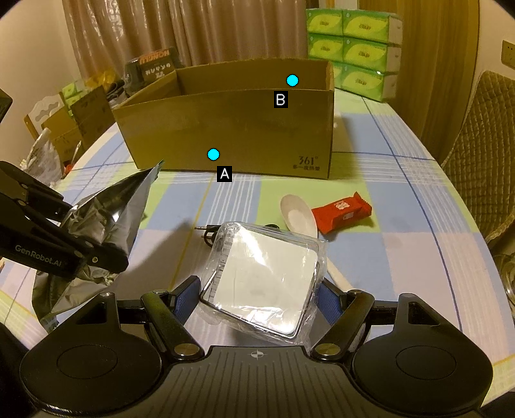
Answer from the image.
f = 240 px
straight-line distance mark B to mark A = 23 centimetres
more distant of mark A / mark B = mark B
